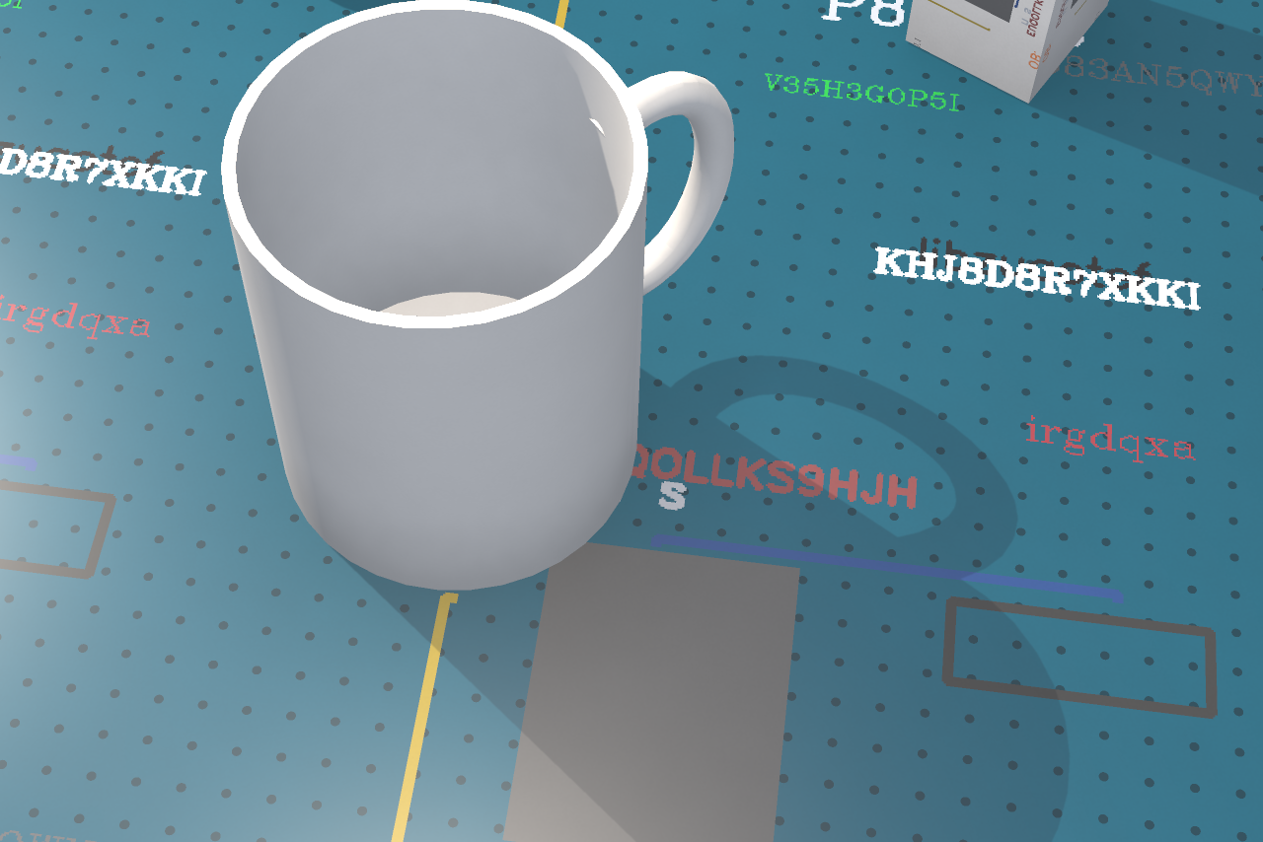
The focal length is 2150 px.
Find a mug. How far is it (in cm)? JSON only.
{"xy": [446, 220], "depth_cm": 54.5}
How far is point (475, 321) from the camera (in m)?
0.43
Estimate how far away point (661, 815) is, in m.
0.50
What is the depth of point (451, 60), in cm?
49.5
